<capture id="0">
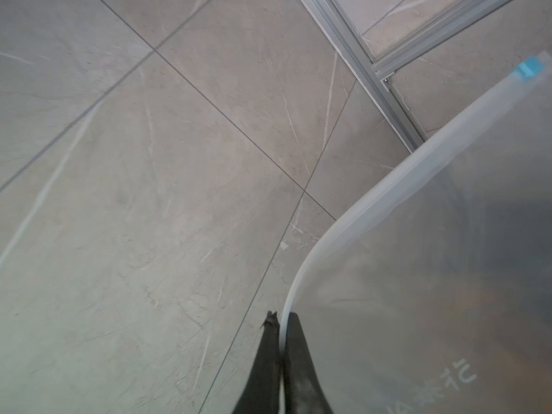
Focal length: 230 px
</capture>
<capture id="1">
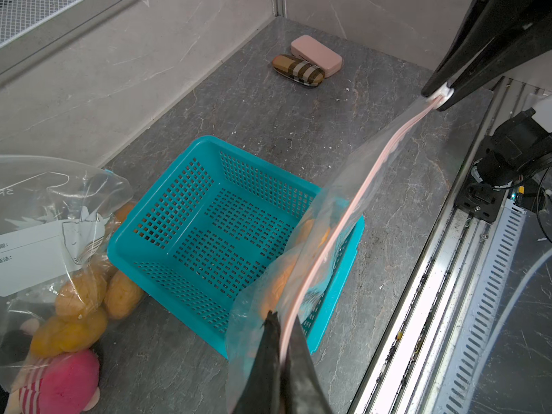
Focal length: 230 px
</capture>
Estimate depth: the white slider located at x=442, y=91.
Looks like 14.6 cm.
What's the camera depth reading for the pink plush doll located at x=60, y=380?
Looks like 35.2 cm.
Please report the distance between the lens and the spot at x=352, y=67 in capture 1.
It's roughly 64.7 cm from the lens.
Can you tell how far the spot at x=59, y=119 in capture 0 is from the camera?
Its depth is about 22.0 cm.
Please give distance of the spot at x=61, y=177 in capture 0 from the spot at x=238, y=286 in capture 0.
Around 20.5 cm.
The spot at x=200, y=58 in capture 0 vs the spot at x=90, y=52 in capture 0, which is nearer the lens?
The spot at x=90, y=52 in capture 0 is nearer the lens.
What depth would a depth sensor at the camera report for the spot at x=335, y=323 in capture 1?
39.4 cm.
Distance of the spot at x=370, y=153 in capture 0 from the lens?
45.1 cm.
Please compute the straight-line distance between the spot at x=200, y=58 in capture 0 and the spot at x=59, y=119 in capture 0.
Approximately 16.3 cm.
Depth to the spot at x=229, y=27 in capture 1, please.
Depth: 70.7 cm.
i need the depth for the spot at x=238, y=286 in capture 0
29.5 cm from the camera.
